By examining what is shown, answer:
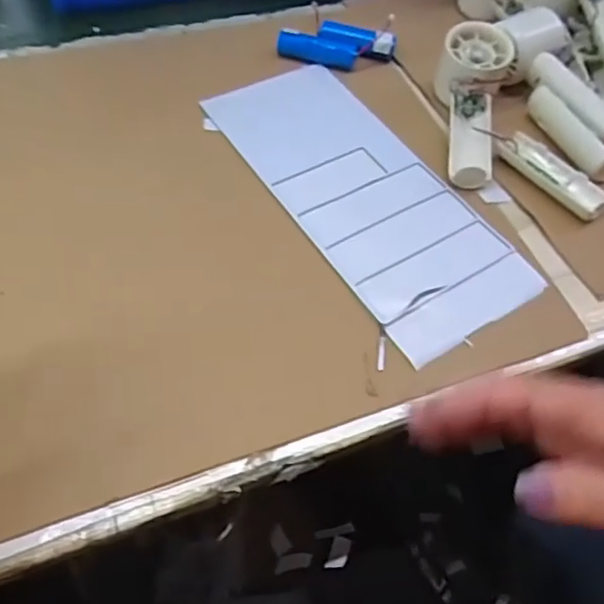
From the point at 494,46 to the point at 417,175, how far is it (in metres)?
0.14

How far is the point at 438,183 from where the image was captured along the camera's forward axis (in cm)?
47.0

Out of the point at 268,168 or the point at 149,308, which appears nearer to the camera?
the point at 268,168

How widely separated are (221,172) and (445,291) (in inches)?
11.03

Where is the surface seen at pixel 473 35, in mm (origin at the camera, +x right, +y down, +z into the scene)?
(148, -229, 504)

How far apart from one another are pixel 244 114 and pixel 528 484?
14.95 inches

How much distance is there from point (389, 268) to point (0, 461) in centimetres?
31.4

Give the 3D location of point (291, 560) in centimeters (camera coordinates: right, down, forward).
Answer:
(-0.9, 21.5, 48.8)

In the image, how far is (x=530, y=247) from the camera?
443 mm

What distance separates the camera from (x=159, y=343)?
542 millimetres

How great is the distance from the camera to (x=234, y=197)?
59.2 cm

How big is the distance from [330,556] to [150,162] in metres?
0.39

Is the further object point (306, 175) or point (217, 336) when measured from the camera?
point (217, 336)

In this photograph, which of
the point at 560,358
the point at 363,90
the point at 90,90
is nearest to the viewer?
the point at 560,358

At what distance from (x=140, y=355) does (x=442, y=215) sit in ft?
0.95

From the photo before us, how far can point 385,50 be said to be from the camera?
1.782ft

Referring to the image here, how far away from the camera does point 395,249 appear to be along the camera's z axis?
434 mm

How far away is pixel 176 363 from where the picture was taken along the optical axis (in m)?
0.55

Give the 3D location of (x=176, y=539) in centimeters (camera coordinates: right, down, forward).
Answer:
(-20.7, 39.4, 97.1)

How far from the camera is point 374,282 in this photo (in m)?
0.41

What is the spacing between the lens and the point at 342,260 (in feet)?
1.39

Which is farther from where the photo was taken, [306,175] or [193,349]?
[193,349]

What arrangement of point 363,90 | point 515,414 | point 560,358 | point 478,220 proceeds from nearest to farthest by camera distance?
point 515,414
point 560,358
point 478,220
point 363,90
